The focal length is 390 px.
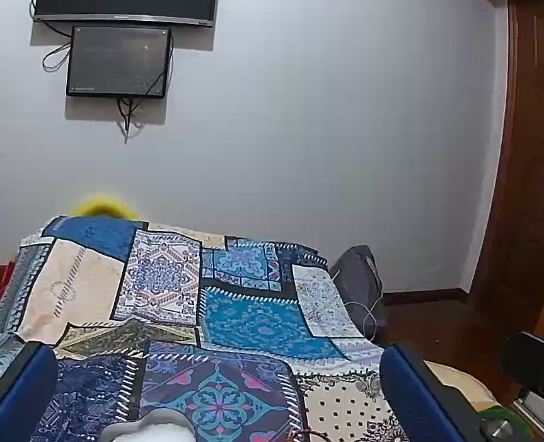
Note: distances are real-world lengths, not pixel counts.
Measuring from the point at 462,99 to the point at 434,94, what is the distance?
0.728ft

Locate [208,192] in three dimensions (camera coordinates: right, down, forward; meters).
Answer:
(-0.266, -0.122, 1.632)

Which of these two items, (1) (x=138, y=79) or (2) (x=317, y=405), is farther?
(1) (x=138, y=79)

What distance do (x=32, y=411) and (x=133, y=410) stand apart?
348mm

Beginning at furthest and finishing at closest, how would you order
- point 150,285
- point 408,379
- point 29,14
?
point 29,14
point 150,285
point 408,379

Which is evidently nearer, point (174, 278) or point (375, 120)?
point (174, 278)

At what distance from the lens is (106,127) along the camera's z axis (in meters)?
1.427

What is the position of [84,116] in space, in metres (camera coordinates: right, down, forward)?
(-0.741, -0.430, 1.385)

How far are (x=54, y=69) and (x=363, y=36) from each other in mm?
1369

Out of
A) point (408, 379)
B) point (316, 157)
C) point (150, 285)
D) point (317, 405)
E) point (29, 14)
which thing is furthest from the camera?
point (316, 157)

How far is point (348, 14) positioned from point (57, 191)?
152.0 cm

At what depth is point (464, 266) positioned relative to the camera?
7.358ft

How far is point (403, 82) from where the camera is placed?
177.2cm

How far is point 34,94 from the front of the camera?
1292mm

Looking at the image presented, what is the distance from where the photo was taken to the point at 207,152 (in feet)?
5.193

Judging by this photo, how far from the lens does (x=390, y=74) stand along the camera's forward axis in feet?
5.707

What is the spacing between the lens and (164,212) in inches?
62.99

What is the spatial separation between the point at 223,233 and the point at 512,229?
63.03 inches

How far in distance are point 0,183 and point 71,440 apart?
143.6 centimetres

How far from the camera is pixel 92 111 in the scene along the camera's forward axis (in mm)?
1393

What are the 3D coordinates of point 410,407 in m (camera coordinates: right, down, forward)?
(0.041, 0.051, 0.096)

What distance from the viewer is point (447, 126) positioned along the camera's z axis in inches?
75.54
